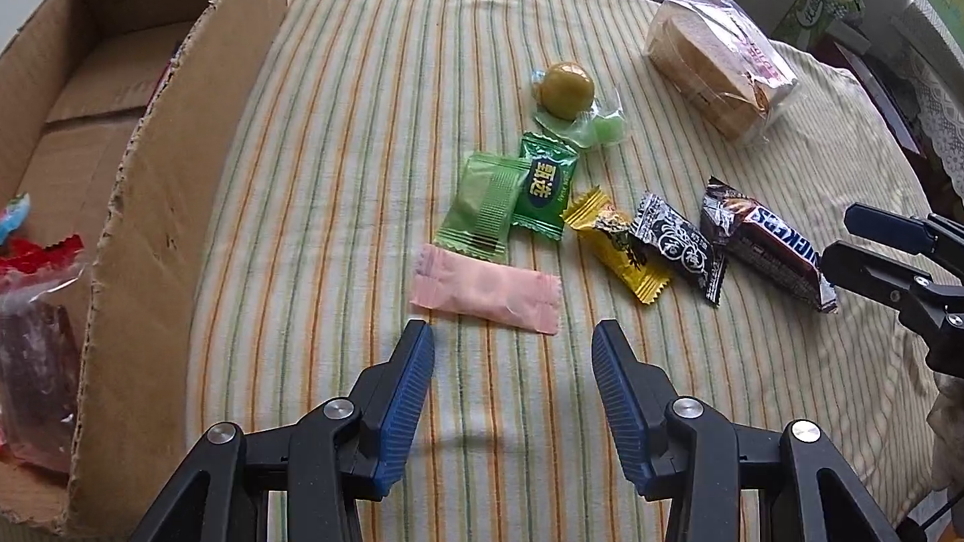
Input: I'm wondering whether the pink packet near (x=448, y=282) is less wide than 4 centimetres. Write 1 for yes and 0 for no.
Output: 1
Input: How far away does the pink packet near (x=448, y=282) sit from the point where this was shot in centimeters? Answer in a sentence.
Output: It's about 13.4 centimetres away.
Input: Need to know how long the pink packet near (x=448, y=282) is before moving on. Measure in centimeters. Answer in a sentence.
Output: That's around 5.0 centimetres.
